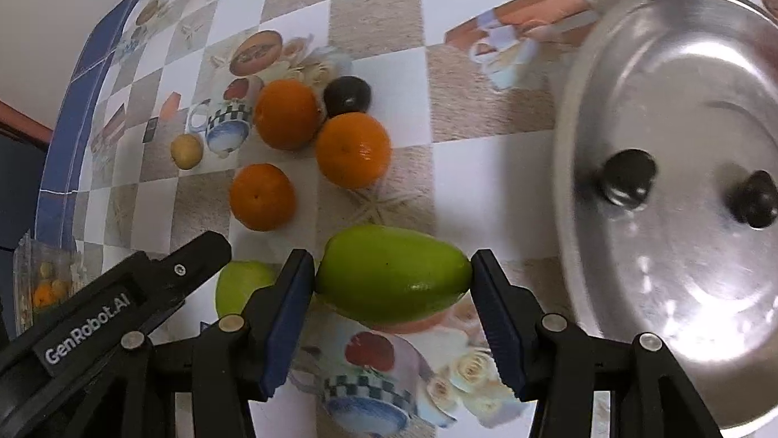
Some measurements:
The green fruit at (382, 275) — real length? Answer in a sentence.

Taking its longest dimension, the green fruit at (382, 275) measures about 5.1 centimetres.

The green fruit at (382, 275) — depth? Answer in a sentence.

The image puts the green fruit at (382, 275) at a depth of 10.5 centimetres.

